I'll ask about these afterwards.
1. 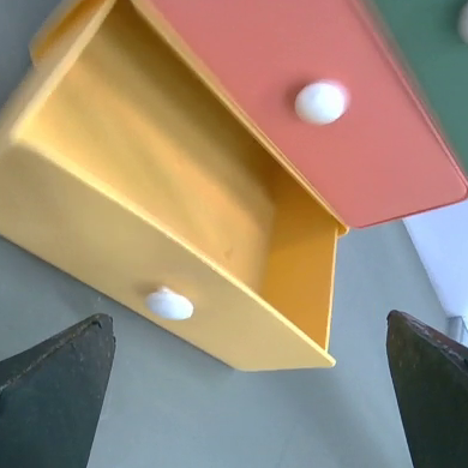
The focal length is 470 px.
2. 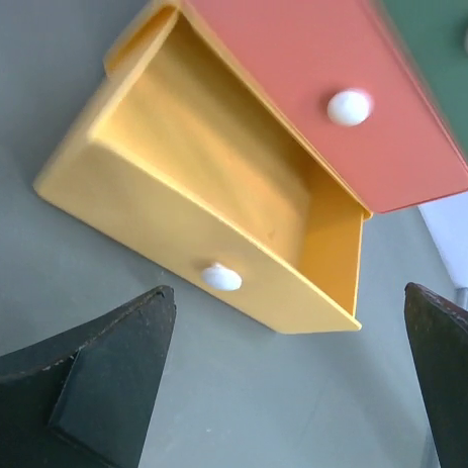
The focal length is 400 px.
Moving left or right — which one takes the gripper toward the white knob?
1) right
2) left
1) right
